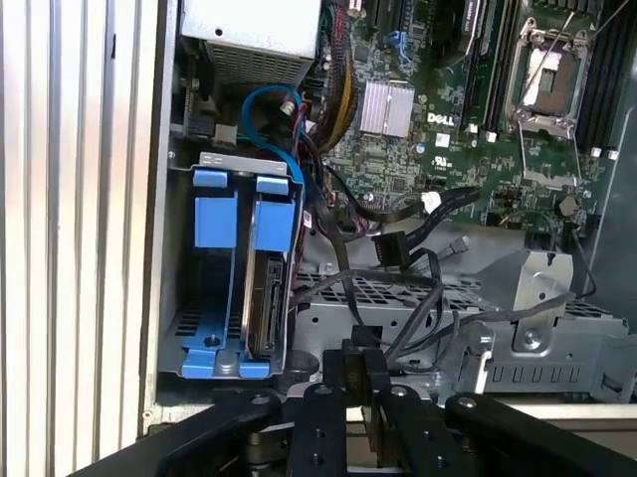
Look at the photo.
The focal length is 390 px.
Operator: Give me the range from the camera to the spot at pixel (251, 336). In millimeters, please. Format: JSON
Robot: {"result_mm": 225}
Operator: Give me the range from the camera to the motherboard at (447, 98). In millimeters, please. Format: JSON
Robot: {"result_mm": 351}
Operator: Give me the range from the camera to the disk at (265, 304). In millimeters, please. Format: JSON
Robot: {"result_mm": 222}
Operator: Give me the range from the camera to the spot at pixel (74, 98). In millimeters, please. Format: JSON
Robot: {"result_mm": 318}
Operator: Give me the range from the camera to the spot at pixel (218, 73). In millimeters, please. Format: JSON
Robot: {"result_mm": 231}
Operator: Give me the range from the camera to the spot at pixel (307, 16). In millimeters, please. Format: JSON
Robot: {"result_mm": 185}
